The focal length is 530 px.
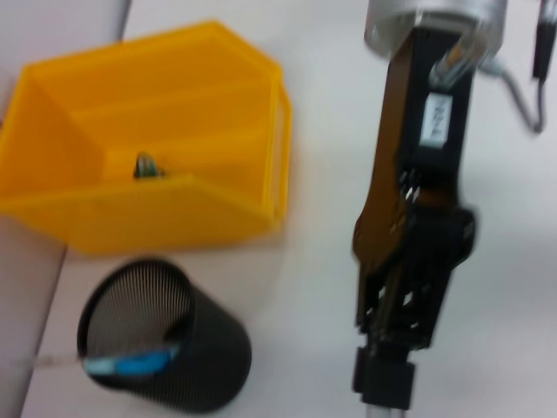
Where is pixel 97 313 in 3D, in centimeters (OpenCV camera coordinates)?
(-11.6, 6.8, 35.4)

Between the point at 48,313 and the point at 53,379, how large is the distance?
0.207ft

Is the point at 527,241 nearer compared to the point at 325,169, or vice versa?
the point at 527,241

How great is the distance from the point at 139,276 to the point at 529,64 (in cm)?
35.2

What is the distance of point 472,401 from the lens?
1.134ft

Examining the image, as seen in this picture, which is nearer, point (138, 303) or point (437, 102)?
point (437, 102)

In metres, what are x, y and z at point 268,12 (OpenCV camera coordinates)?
(-0.004, -0.213, 0.572)

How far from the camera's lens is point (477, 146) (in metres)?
0.423

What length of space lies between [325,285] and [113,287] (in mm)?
158

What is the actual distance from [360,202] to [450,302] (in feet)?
0.350

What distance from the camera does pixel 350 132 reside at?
0.470 m

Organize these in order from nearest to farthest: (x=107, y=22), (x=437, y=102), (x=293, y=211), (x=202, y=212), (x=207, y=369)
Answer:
(x=437, y=102), (x=207, y=369), (x=202, y=212), (x=293, y=211), (x=107, y=22)

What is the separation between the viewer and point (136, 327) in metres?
0.391

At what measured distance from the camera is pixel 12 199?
0.392 metres

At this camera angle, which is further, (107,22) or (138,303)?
(107,22)

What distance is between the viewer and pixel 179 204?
1.241 ft

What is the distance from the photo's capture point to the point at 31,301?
471 millimetres

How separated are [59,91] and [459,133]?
1.193 ft

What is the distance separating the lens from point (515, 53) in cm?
44.9

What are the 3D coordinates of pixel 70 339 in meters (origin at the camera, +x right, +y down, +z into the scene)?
(-0.177, 0.112, 0.467)

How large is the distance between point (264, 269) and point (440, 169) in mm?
226

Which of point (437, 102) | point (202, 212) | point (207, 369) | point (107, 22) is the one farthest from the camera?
point (107, 22)

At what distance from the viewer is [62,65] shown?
449mm
